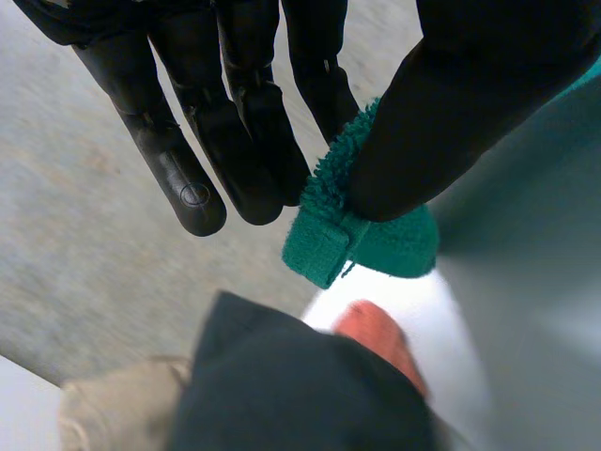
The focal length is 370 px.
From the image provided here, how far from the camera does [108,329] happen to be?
57.6 cm

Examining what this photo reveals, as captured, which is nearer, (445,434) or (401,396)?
(401,396)

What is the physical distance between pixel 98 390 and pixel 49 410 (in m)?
0.35

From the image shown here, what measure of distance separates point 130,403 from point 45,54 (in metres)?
0.53

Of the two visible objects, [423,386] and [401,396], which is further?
[423,386]

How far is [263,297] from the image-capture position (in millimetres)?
616

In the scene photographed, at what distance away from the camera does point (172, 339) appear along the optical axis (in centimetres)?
59.5

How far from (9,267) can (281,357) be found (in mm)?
561

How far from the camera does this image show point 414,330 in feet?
1.05

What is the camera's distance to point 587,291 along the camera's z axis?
20.5 cm

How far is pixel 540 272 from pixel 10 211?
0.66 m

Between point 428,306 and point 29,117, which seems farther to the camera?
point 29,117

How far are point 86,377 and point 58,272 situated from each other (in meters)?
0.17

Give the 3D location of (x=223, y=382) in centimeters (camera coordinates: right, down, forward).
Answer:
(-3.8, 7.5, 17.9)

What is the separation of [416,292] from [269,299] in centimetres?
31.6

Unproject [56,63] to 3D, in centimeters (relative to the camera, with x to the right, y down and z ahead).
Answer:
(-36.2, -24.5, 54.0)

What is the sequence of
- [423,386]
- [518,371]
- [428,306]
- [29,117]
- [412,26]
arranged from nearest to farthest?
[518,371] → [423,386] → [428,306] → [29,117] → [412,26]

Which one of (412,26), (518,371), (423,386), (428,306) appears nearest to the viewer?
(518,371)

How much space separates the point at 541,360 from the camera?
0.20 m

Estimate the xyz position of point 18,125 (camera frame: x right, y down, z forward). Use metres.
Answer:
(-0.415, -0.152, 0.536)

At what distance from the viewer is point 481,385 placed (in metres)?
0.23

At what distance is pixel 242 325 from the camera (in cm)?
28.9

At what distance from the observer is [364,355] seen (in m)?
0.19
